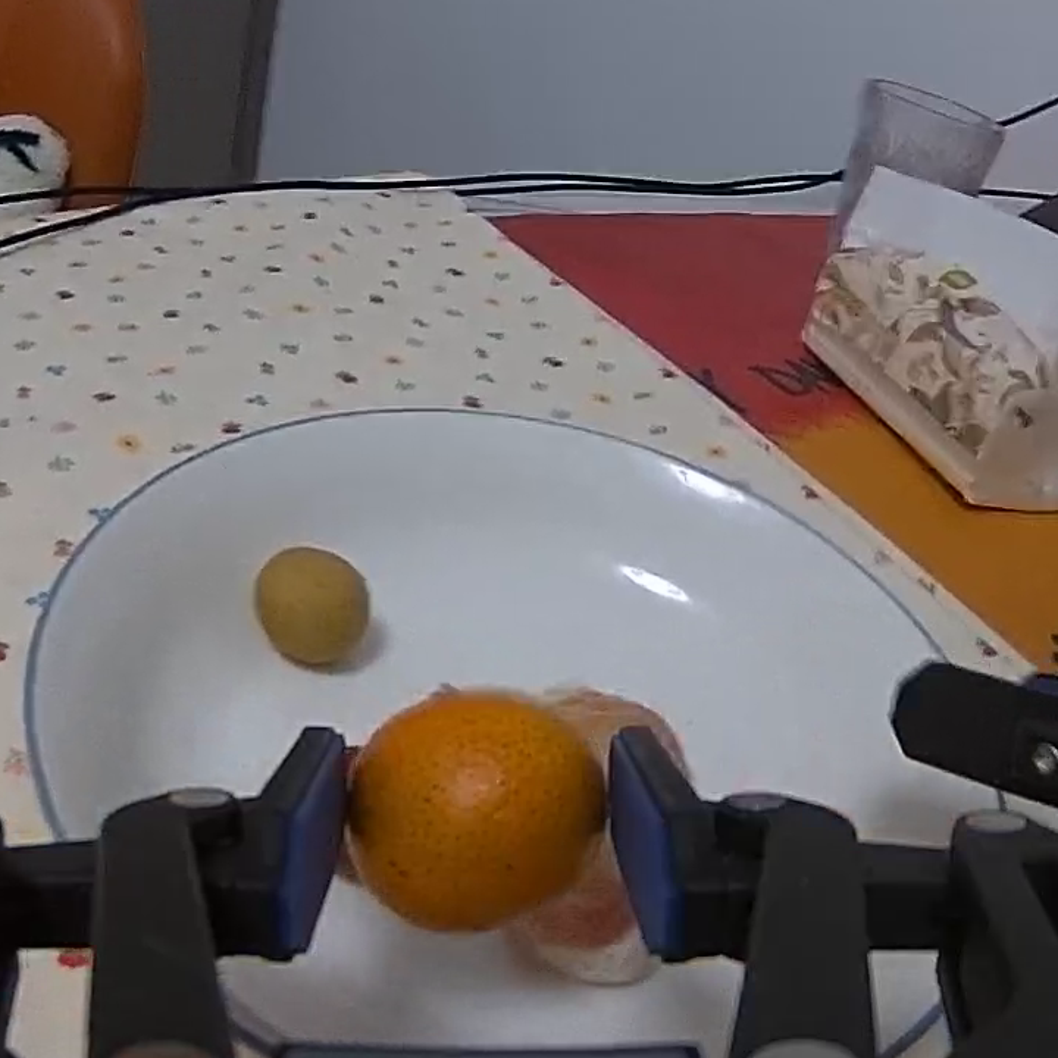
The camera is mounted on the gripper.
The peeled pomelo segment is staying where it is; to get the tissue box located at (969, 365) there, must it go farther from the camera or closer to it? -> Closer.
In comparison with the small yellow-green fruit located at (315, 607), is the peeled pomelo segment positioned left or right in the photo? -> Right.
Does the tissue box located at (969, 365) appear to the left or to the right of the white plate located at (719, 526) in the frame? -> Right.
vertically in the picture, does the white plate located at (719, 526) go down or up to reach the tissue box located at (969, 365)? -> Up.
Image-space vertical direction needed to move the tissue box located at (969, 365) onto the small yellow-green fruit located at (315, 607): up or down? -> Down.
